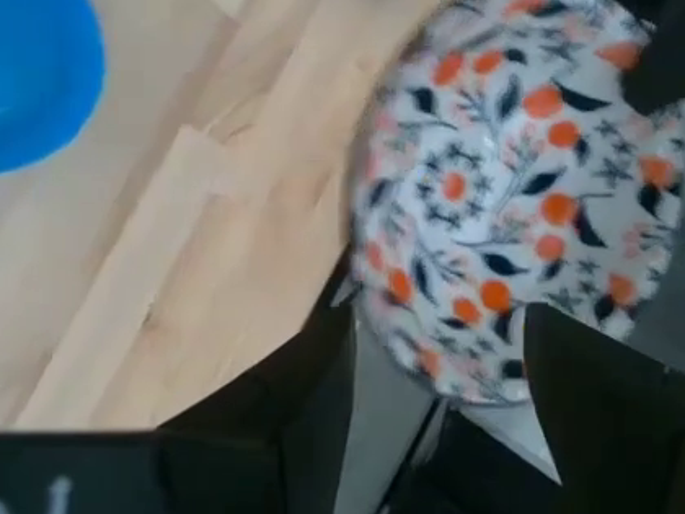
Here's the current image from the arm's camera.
Robot, how far forward along the gripper's axis is the white floral-patterned mini bowl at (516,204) from your fingertips, in cm? Reply in plain English.
The fingertips would draw level with the white floral-patterned mini bowl after a forward move of 9.1 cm.
Camera view: the white floral-patterned mini bowl left or right of the gripper? Reply in plain English.
Relative to the end effector, the white floral-patterned mini bowl falls on the right.
